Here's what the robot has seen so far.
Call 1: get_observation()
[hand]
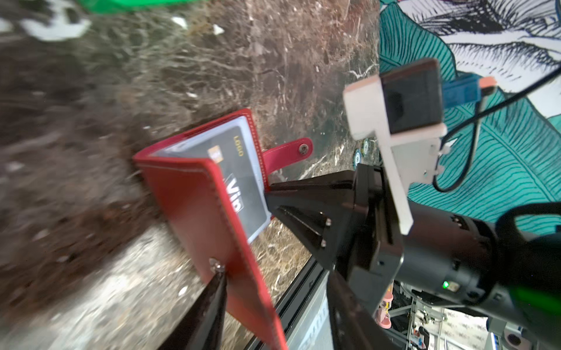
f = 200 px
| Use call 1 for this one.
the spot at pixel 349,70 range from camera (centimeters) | 33.7 |
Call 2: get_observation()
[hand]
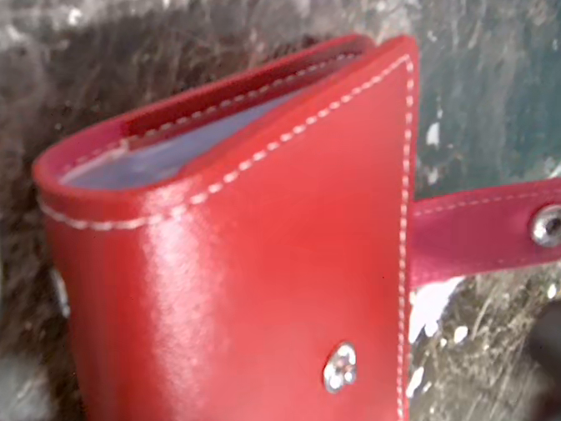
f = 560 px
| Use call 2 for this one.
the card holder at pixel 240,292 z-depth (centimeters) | 8.0 |
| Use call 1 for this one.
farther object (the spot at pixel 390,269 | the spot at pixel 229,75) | spot at pixel 229,75 |
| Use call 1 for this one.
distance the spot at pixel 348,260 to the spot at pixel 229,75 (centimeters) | 15.9 |
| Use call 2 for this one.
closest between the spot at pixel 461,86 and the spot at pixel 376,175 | spot at pixel 376,175 |
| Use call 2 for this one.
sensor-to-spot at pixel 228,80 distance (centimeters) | 8.9 |
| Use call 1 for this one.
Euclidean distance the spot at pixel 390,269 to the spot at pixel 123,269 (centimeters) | 14.8 |
